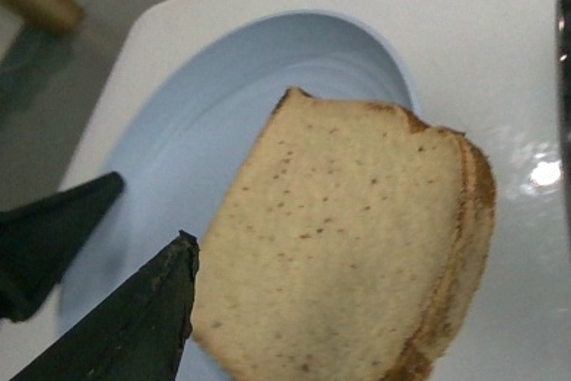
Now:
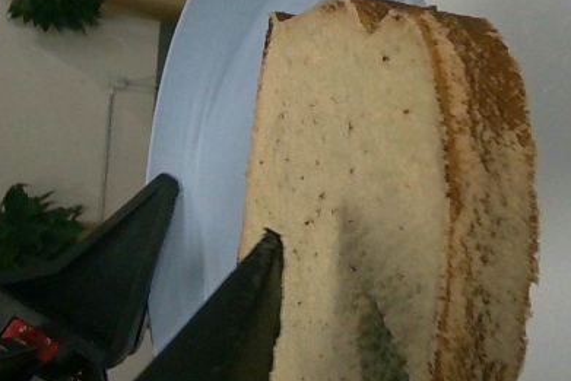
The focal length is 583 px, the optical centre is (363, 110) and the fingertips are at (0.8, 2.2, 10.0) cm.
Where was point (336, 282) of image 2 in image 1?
[332, 275]
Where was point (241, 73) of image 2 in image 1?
[220, 118]
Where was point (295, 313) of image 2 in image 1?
[272, 296]
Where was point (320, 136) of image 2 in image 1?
[334, 182]
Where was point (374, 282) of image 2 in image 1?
[374, 274]
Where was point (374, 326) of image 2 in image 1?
[369, 300]
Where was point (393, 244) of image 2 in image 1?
[397, 253]
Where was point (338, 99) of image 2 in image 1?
[363, 163]
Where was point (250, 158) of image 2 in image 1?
[232, 183]
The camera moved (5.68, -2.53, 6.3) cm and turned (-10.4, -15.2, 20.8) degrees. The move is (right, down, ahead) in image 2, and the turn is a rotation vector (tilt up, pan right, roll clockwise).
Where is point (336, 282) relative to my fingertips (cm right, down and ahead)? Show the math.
Match in image 1: (332, 275)
Lens distortion: small
With the camera's turn undone = (332, 275) rotated by (10.4, 15.2, -20.8) degrees = (526, 142)
Disparity in x = 526 - 336 = 190 px
Pixels from centre = 526 - 363 = 163 px
Depth = (focal length * move right - pixels from centre * move ahead) / disparity = (583 * 5.68 - 163 * 6.3) / 190 = (3311.44 - 1026.9) / 190 = 2284.54 / 190 = 12.0 cm
Right of the camera = (x - centre x) * depth / focal length = (336 - 363) * 12.0 / 583 = -0.6 cm
Down from the camera = (y - centre y) * depth / focal length = (282 - 110) * 12.0 / 583 = 3.5 cm
From the fingertips = (right, down, depth) - fingertips = (-0.6, 3.5, 12.0) - (0.8, 2.2, 10.0) = (-1.4, 1.3, 2.0) cm
Between the fingers? no
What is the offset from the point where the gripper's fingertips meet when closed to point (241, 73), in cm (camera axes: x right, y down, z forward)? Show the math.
Match in image 1: (220, 118)
Lens distortion: small
With the camera's turn undone = (220, 118) rotated by (10.4, 15.2, -20.8) degrees = (367, 36)
Disparity in x = 367 - 241 = 126 px
Pixels from centre = 367 - 363 = 4 px
Depth = (focal length * move right - pixels from centre * move ahead) / disparity = (583 * 5.68 - 4 * 6.3) / 126 = (3311.44 - 25.2) / 126 = 3286.24 / 126 = 26.1 cm
Right of the camera = (x - centre x) * depth / focal length = (241 - 363) * 26.1 / 583 = -5.5 cm
Down from the camera = (y - centre y) * depth / focal length = (73 - 110) * 26.1 / 583 = -1.7 cm
From the fingertips = (right, down, depth) - fingertips = (-5.5, -1.7, 26.1) - (0.8, 2.2, 10.0) = (-6.3, -3.9, 16.1) cm
Between the fingers? no
